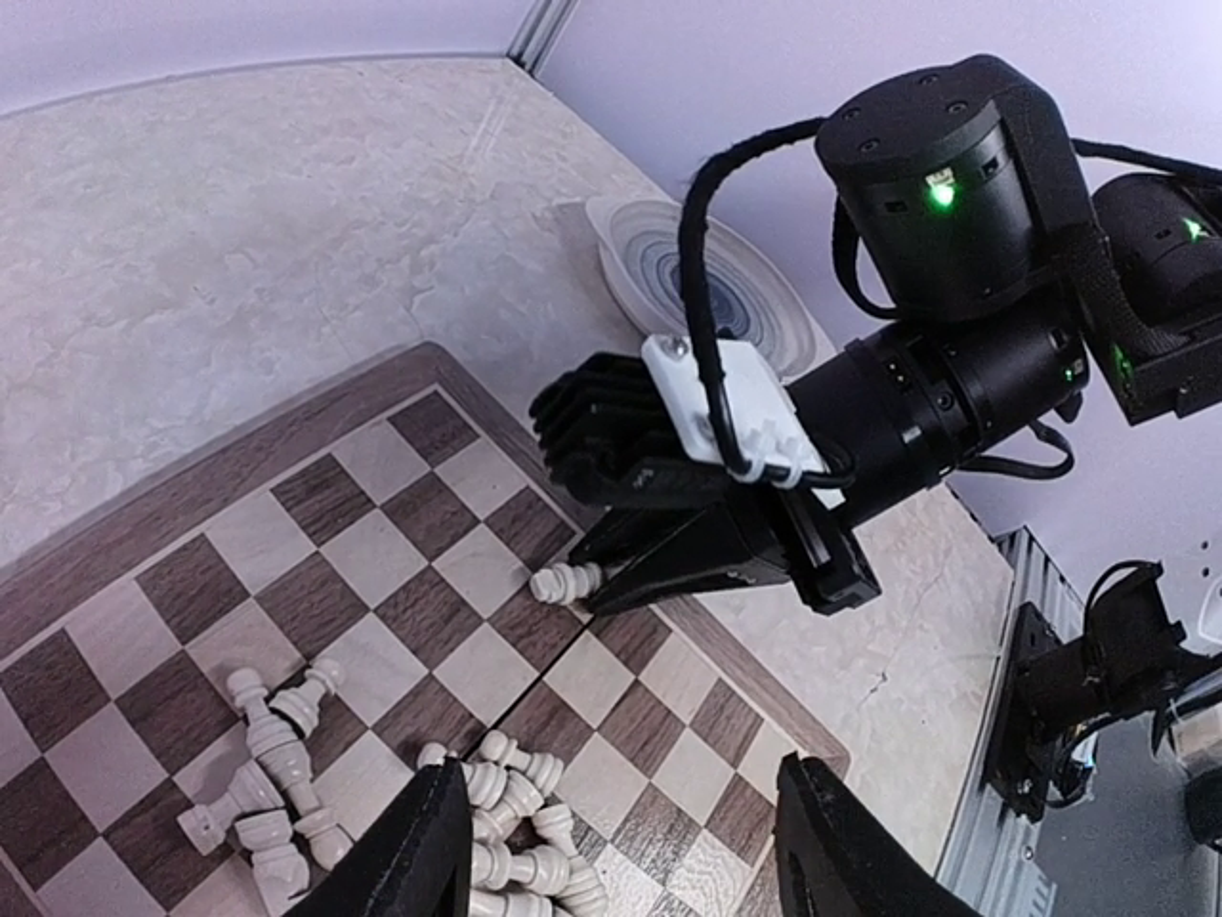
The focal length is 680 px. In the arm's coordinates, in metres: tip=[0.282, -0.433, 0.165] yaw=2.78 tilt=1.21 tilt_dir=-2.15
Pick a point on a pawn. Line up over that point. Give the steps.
Pawn: at (545, 768)
Spot straight below the gripper: (401, 858)
Error right in the image ~ 0.036 m
Error up in the image ~ 0.032 m
Image right, in the arm's axes = (cos(yaw), sin(yaw)) = (cos(2.78), sin(2.78)) = (-0.935, 0.354)
Image up, in the arm's axes = (-sin(yaw), cos(yaw)) = (-0.354, -0.935)
Move = error right * image right + error up * image up = 0.036 * (-0.935, 0.354) + 0.032 * (-0.354, -0.935) = (-0.045, -0.017) m
New position = tip + move = (0.282, -0.433) + (-0.045, -0.017) = (0.237, -0.450) m
Distance to move = sqrt((-0.045)**2 + (-0.017)**2) = 0.048 m
Lined up already (within 0.02 m)? 0.048 >= 0.02, so no
